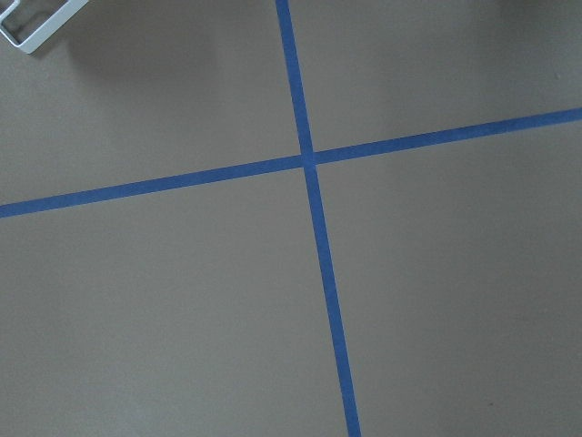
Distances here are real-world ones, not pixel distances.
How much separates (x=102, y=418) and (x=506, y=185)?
371mm

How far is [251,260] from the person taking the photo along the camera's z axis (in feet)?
1.10

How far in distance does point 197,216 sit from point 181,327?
89 millimetres

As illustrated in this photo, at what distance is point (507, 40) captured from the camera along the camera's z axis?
0.33 meters

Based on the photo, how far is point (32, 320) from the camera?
0.34m

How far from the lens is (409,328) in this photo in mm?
337

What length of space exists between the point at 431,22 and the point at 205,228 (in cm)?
24.0

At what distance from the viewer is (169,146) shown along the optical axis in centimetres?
33.2

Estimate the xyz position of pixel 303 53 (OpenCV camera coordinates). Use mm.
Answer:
(9, -131, 331)

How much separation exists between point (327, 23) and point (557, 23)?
182 millimetres

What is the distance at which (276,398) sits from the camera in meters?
0.34

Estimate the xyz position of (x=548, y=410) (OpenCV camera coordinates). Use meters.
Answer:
(0.208, 0.153, 0.340)

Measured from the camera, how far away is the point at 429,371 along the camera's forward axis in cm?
33.8

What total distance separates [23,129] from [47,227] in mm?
79

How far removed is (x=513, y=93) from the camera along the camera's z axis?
0.33 meters

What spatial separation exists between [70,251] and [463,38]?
35.2cm

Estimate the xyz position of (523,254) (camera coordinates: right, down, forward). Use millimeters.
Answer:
(184, 27, 336)

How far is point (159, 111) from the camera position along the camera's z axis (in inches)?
13.06
